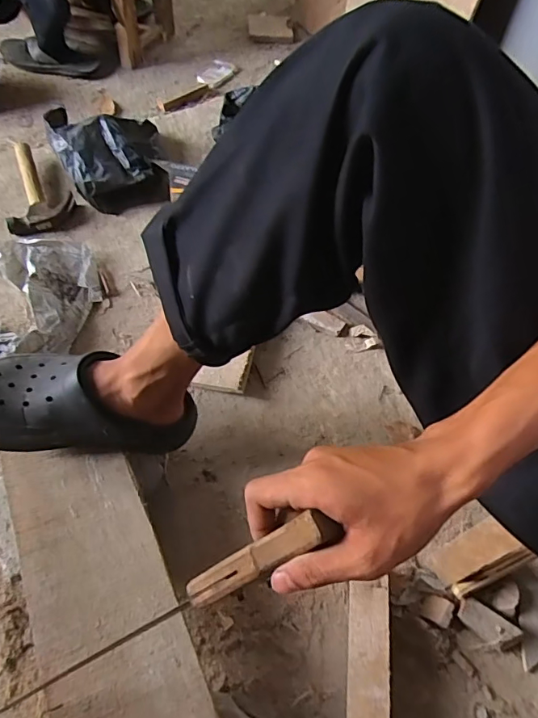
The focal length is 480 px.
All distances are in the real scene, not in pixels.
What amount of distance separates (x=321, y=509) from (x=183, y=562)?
39.3 cm

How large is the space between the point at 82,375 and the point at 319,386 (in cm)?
36.5

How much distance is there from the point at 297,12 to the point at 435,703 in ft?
5.39

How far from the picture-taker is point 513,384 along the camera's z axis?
0.947ft

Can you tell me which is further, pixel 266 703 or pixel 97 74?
pixel 97 74

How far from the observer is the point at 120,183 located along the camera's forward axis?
88.8cm

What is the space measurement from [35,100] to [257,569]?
49.47 inches

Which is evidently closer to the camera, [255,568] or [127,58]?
[255,568]

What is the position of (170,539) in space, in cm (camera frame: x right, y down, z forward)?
(-12.6, 23.1, 61.7)

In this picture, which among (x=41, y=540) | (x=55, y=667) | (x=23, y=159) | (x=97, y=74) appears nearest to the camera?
(x=55, y=667)

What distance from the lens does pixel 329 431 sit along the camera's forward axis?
0.72 meters

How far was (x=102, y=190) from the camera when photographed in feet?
2.90

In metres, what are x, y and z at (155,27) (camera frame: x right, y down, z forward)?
(-0.297, -0.867, 1.244)

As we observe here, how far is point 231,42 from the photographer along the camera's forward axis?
4.263ft

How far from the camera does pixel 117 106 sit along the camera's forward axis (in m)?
1.13

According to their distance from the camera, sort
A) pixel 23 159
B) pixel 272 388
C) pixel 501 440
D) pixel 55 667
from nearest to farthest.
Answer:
1. pixel 501 440
2. pixel 55 667
3. pixel 272 388
4. pixel 23 159

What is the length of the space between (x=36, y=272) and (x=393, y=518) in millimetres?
723

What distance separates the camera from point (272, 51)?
1.28 meters

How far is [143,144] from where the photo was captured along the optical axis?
0.93m

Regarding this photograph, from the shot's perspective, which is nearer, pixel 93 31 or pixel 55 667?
pixel 55 667

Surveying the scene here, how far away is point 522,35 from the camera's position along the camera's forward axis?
0.92 metres

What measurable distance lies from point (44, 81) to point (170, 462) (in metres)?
1.03

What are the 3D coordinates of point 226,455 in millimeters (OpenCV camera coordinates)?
(-62, 140, 699)
